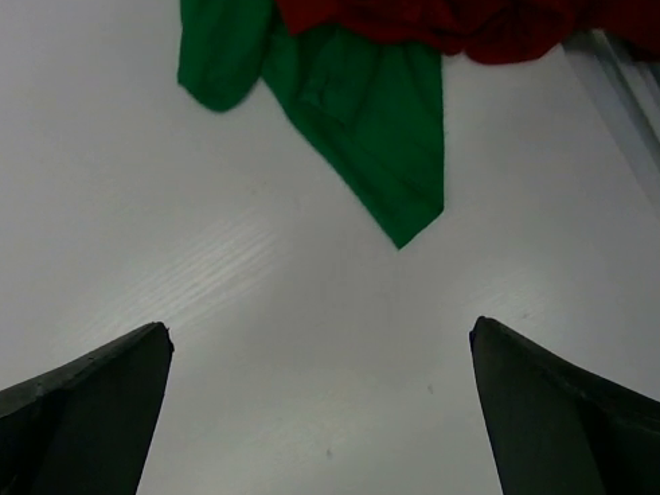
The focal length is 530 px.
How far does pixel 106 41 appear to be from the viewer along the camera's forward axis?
37.1 centimetres

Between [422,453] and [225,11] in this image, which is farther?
[422,453]

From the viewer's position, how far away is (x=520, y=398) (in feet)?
0.360

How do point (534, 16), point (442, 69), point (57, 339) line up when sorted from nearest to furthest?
point (534, 16), point (442, 69), point (57, 339)

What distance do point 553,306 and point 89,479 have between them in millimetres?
333

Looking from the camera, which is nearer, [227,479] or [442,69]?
[442,69]

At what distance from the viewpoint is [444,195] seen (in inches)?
14.26

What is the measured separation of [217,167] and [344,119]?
9.6 cm

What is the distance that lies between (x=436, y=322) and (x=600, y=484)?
0.986 feet

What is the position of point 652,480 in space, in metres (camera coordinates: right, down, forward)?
(0.039, 0.028, 0.063)

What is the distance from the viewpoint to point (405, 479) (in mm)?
389

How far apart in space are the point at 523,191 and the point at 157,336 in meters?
0.288

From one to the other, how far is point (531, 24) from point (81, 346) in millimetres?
378

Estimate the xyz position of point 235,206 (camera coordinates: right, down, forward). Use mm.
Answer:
(-66, -29, 376)

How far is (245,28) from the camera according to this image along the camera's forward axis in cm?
34.1

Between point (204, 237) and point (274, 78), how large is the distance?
4.70 inches

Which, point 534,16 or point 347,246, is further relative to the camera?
point 347,246

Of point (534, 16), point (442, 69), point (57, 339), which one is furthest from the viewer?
point (57, 339)

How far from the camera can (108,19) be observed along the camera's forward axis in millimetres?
369

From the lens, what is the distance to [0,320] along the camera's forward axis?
0.401 metres

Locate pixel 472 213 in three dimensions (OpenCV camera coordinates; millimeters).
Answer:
(97, -23, 363)

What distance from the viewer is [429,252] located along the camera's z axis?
368 millimetres

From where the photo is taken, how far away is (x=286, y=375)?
1.269ft
